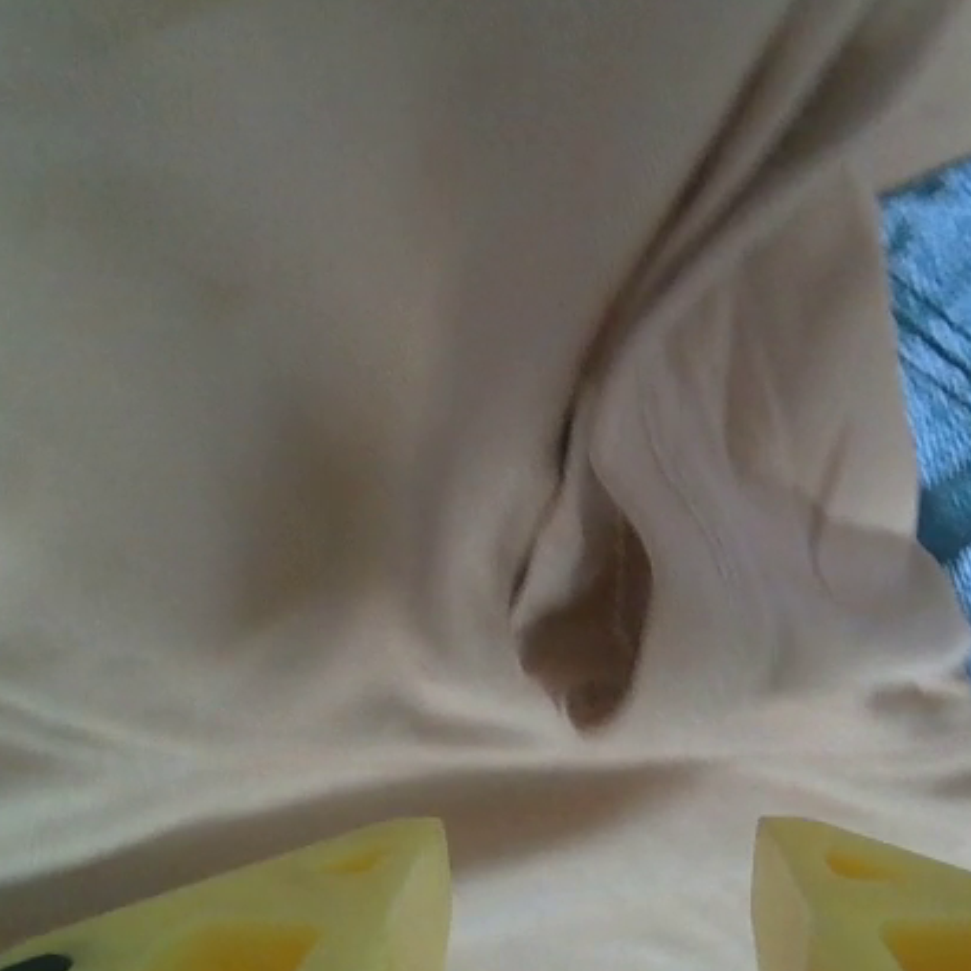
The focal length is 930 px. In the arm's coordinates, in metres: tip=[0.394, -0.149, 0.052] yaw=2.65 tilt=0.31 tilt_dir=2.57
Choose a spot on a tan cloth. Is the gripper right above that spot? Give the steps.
Tan cloth: pixel (356, 358)
Going straight down, the gripper lands at: (521, 678)
Error right in the picture ≈ -0.016 m
Error up in the picture ≈ 0.045 m
Picture right, in the arm's axes = (cos(yaw), sin(yaw)) = (cos(2.65), sin(2.65)) = (-0.882, 0.472)
Picture up, in the arm's axes = (-sin(yaw), cos(yaw)) = (-0.472, -0.882)
Move = error right × picture right + error up × picture up = -0.016 × (-0.882, 0.472) + 0.045 × (-0.472, -0.882) = (-0.007, -0.047) m
Goal = tip + move = (0.394, -0.149) + (-0.007, -0.047) = (0.387, -0.196) m
Length of the move = √((-0.007)² + (-0.047)²) = 0.048 m
Lined up (within 0.02 m)? 0.048 ≥ 0.02, so no
